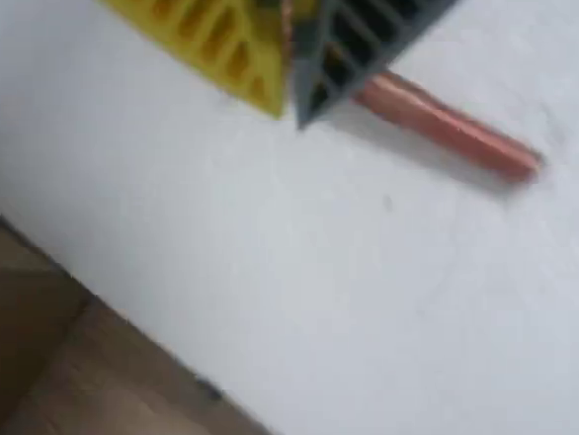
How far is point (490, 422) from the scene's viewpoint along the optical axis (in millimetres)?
220

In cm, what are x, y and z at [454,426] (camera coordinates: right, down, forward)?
(7.8, 9.9, 21.8)

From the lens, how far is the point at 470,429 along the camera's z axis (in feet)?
0.718

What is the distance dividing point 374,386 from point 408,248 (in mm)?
66

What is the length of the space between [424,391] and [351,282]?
0.062 metres

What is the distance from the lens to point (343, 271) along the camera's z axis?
8.30 inches

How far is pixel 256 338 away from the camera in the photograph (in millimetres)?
207

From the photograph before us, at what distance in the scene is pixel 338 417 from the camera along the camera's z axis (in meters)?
0.212

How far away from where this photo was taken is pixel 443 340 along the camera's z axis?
0.217m

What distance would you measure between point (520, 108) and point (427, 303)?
103mm

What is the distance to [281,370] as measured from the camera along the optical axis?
0.684ft

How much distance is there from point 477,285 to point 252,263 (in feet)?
0.353

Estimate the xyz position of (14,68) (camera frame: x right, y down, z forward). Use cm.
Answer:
(-11.8, -6.4, 18.8)

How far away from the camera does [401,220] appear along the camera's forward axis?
213 millimetres
